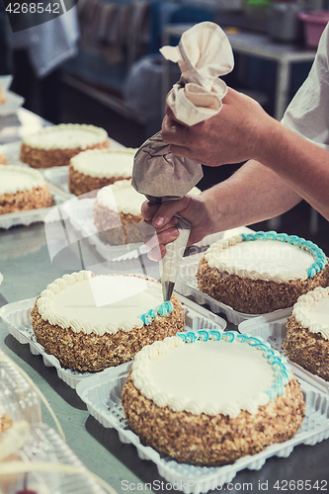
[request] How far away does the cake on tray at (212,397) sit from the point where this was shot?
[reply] 112.4 centimeters
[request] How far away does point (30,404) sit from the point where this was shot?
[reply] 112.5 centimeters
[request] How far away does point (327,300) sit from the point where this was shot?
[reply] 133.5 centimeters
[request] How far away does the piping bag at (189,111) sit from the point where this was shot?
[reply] 109.2 centimeters
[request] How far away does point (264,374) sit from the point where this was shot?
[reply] 117.1 centimeters
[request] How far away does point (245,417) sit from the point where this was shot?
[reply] 110.3 centimeters
